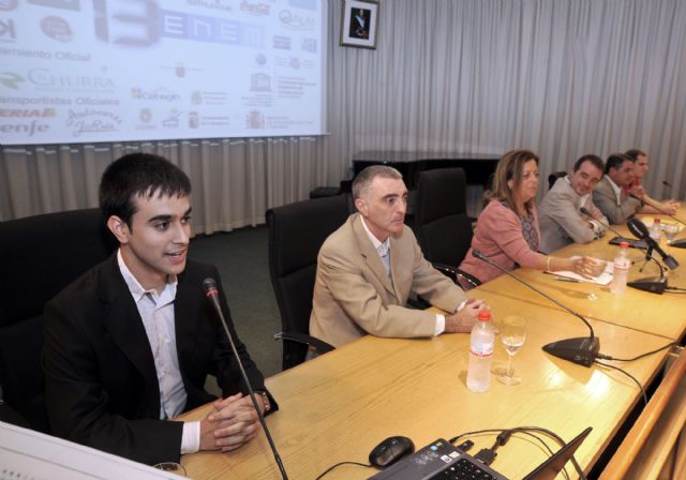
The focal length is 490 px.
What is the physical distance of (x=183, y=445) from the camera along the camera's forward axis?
1.07 m

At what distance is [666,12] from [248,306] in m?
5.88

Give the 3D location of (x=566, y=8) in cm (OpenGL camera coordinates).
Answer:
(279, 290, -614)

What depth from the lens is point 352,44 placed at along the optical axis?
617cm

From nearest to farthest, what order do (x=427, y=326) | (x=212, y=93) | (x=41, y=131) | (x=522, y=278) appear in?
(x=427, y=326) → (x=522, y=278) → (x=41, y=131) → (x=212, y=93)

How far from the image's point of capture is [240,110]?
512 centimetres

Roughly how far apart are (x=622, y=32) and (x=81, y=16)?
19.3 ft

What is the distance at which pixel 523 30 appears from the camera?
6.41 meters

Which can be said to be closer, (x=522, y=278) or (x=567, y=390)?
(x=567, y=390)

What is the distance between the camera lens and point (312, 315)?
1.96 metres

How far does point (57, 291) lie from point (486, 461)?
1.23m

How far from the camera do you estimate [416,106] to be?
6.93 m

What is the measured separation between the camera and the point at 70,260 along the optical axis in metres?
1.43

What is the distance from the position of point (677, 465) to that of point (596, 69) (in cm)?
626

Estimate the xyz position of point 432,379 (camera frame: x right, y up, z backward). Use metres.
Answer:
(0.25, -0.39, -1.37)

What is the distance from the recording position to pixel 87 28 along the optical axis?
393 cm

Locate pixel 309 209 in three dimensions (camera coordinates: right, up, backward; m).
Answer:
(-0.14, 0.12, -1.98)

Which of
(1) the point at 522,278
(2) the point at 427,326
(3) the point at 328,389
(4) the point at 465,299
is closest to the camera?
(3) the point at 328,389

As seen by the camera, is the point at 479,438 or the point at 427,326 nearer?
the point at 479,438

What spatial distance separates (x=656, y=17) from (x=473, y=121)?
2379 mm

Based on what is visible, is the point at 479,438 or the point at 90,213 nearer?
the point at 479,438

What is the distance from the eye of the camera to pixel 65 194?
4.25 meters

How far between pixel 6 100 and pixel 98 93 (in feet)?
2.16
